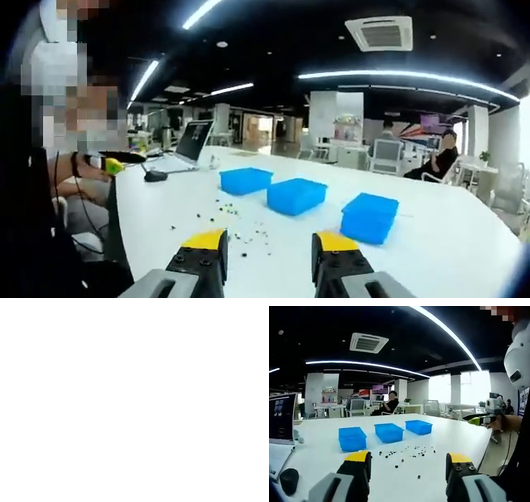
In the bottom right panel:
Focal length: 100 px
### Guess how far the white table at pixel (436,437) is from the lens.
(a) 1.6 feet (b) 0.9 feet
(a) 1.6 feet

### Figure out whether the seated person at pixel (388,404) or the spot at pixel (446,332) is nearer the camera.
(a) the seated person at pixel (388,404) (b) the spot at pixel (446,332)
(b) the spot at pixel (446,332)

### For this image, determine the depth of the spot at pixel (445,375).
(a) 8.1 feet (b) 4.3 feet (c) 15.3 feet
(c) 15.3 feet

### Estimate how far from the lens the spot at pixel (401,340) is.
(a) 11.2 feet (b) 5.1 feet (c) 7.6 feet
(c) 7.6 feet

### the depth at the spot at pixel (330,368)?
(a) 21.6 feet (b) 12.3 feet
(b) 12.3 feet

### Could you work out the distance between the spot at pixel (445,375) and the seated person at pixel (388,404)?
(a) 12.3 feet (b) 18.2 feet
(a) 12.3 feet

